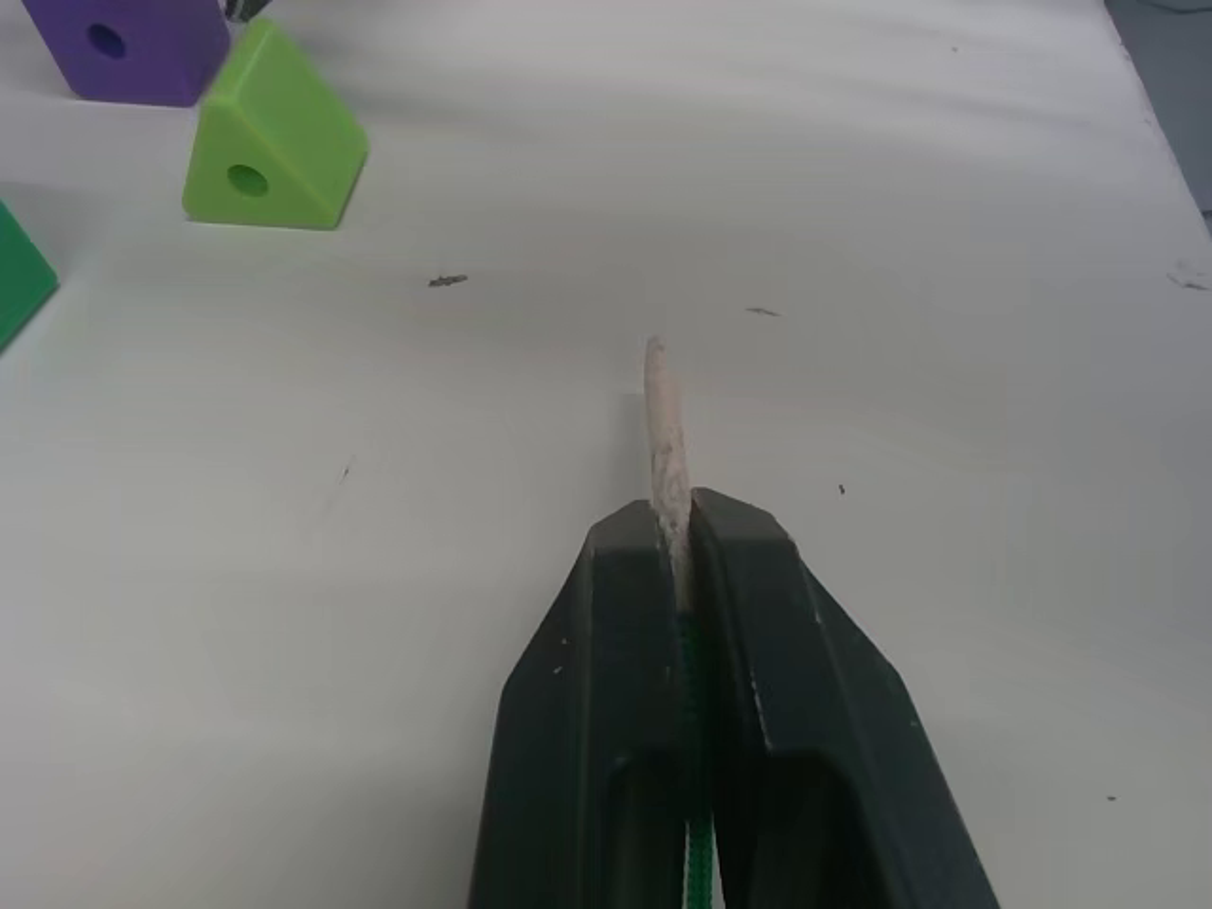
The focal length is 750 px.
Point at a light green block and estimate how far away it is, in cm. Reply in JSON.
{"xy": [279, 146], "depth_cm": 13.7}
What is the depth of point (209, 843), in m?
0.086
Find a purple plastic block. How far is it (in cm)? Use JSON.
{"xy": [133, 52], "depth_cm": 16.2}
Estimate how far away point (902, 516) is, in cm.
11.4
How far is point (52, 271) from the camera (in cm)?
13.6
